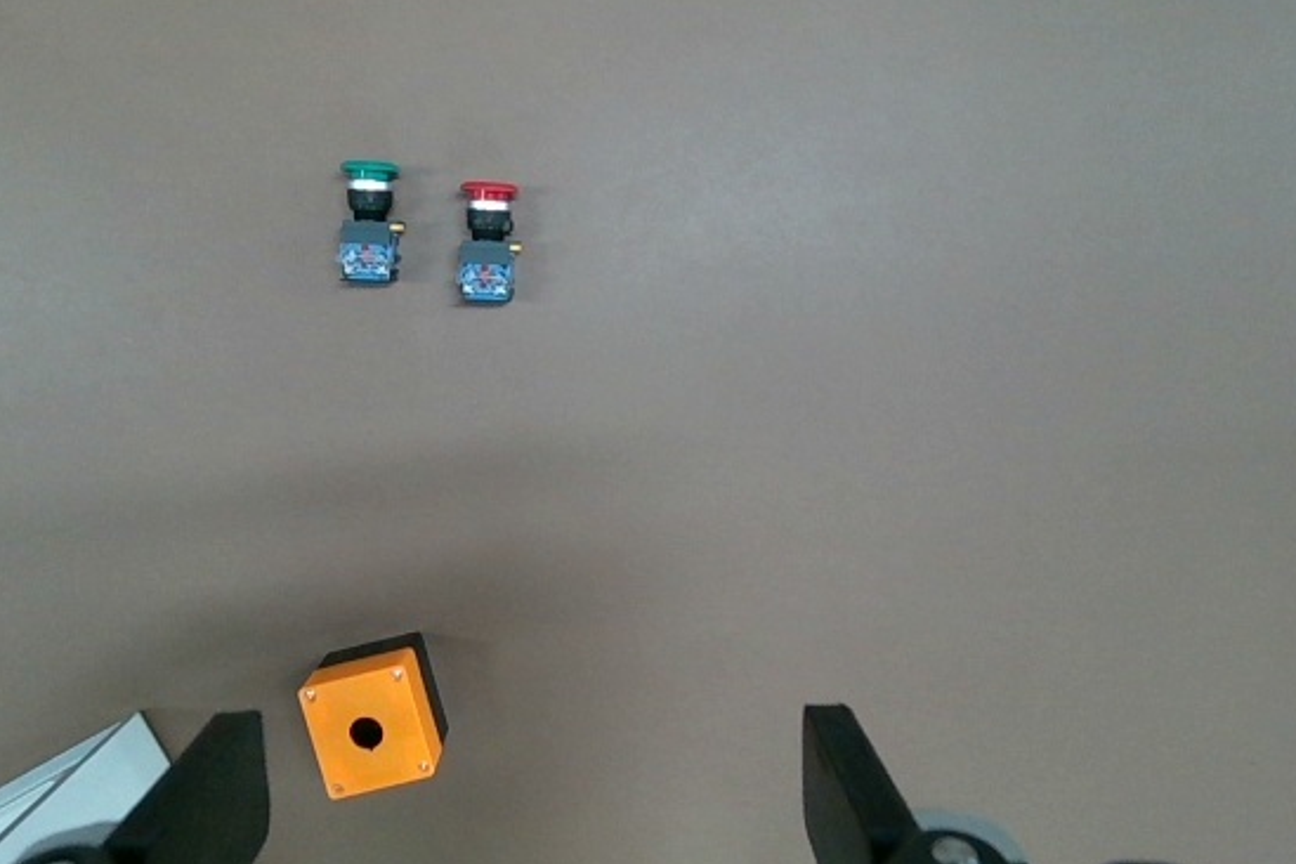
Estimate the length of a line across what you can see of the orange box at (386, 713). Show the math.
True size ≈ 8.7 cm
Edge pixels: (309, 733), (439, 700)
Apparent size = √((439 - 309)² + (733 - 700)²) = 134 px
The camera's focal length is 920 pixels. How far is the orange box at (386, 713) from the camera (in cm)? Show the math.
Distance from the camera = focal length · true size / apparent size = 920 · 8.7 / 134 = 59.7 cm
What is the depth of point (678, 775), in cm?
66.5
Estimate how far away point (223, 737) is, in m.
0.138
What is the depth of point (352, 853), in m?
0.671
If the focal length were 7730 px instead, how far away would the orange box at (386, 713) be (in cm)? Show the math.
Distance from the camera = focal length · true size / apparent size = 7730 · 8.7 / 134 = 501.9 cm
